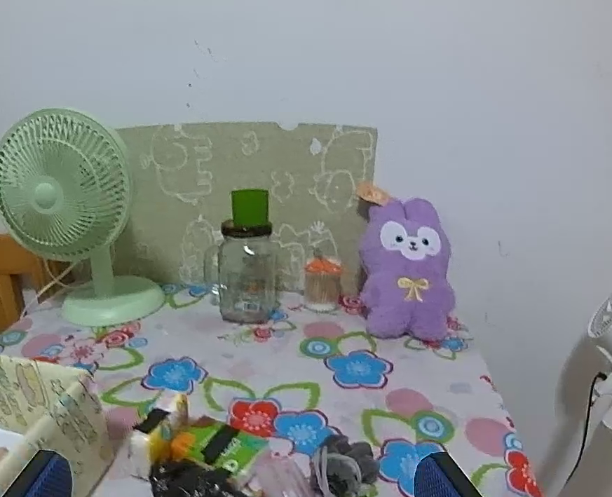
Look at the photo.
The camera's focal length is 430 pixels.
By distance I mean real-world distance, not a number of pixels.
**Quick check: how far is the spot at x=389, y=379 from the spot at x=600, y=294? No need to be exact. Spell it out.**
Fifty-three centimetres.

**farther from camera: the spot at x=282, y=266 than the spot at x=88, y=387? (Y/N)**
Y.

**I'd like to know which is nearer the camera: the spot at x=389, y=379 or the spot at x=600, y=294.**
The spot at x=389, y=379.

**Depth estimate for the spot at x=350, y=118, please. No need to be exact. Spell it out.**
Sixty-six centimetres.

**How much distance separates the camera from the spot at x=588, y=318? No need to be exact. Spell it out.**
Seventy-one centimetres.

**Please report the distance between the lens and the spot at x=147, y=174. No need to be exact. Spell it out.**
Seventy centimetres.

